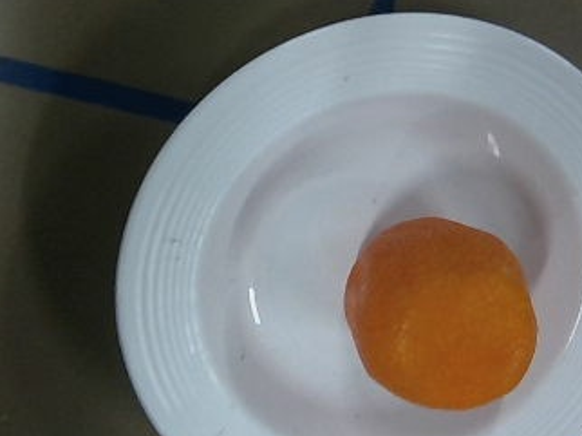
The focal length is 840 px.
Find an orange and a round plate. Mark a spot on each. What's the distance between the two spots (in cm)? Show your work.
Orange: pixel (438, 299), depth ≈ 30.0 cm
Round plate: pixel (376, 122), depth ≈ 32.4 cm
Gap across the image ≈ 6.7 cm
Depth gap = 32.4 - 30.0 = 2.4 cm
Total distance = sqrt(gap across the image^2 + depth gap^2) = sqrt(6.7^2 + 2.4^2) = 7.1 cm
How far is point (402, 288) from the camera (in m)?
0.305
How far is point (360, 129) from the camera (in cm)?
32.5
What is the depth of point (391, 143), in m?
0.334
